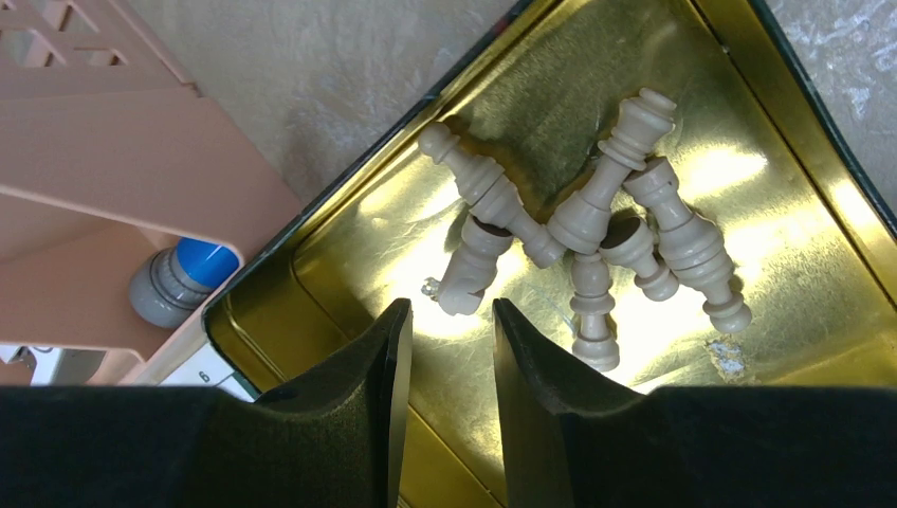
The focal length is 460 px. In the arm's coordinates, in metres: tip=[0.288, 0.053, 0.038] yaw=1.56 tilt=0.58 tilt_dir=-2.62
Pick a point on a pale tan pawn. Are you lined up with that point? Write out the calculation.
Pale tan pawn: pixel (693, 251)
Spot straight below the gripper: (462, 293)
Offset right in the image ~ 0.070 m
Offset up in the image ~ 0.025 m
Image right, in the arm's axes = (cos(yaw), sin(yaw)) = (cos(1.56), sin(1.56)) = (0.011, 1.000)
Image up, in the arm's axes = (-sin(yaw), cos(yaw)) = (-1.000, 0.011)
Move = offset right * image right + offset up * image up = 0.070 * (0.011, 1.000) + 0.025 * (-1.000, 0.011) = (-0.024, 0.070) m
Target = tip + move = (0.288, 0.053) + (-0.024, 0.070) = (0.264, 0.123) m
Length of the move = sqrt((-0.024)**2 + 0.070**2) = 0.074 m
Lined up (within 0.02 m)? 0.074 >= 0.02, so no
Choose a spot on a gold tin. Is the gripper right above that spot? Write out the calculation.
Gold tin: pixel (755, 150)
Spot straight below the gripper: (462, 293)
Offset right in the image ~ 0.082 m
Offset up in the image ~ 0.052 m
Image right, in the arm's axes = (cos(yaw), sin(yaw)) = (cos(1.56), sin(1.56)) = (0.011, 1.000)
Image up, in the arm's axes = (-sin(yaw), cos(yaw)) = (-1.000, 0.011)
Move = offset right * image right + offset up * image up = 0.082 * (0.011, 1.000) + 0.052 * (-1.000, 0.011) = (-0.051, 0.083) m
Target = tip + move = (0.288, 0.053) + (-0.051, 0.083) = (0.237, 0.136) m
Length of the move = sqrt((-0.051)**2 + 0.083**2) = 0.097 m
Lined up (within 0.02 m)? 0.097 >= 0.02, so no
